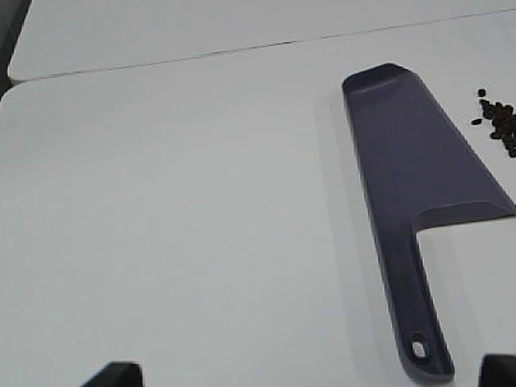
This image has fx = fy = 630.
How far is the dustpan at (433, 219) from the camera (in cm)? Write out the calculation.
Real span ~ 10.6 cm
Opposite edges: (373, 232), (512, 203)
Span in pixels = sqrt((512 - 373)**2 + (232 - 203)**2) = 142 px
Depth = focal length * real span / span in pixels = 630 * 10.6 / 142 = 47.0 cm
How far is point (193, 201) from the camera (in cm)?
49.5
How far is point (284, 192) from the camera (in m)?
0.494
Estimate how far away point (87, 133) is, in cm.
55.9
